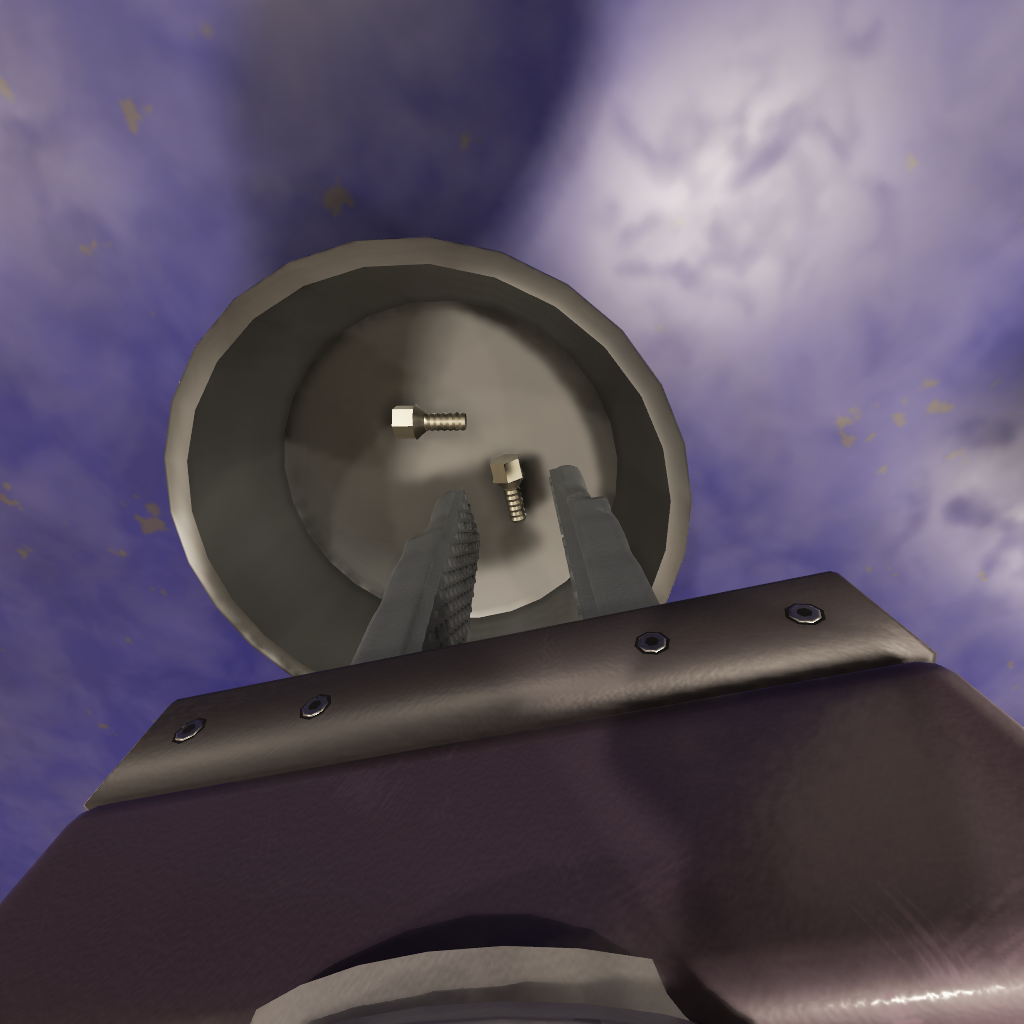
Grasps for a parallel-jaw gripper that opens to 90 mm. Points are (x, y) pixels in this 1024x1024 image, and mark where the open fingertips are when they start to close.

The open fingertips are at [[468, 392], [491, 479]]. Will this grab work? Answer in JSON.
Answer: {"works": false, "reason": "blocked"}

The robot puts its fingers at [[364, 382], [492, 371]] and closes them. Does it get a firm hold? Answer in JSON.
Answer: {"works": false, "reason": "slips"}

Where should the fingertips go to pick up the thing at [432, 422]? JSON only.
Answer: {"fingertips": [[431, 376], [438, 454]]}

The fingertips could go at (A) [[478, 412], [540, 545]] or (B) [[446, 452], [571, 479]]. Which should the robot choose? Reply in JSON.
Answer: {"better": "B", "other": "blocked"}

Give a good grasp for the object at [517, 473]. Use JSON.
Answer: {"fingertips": [[479, 492], [550, 471]]}

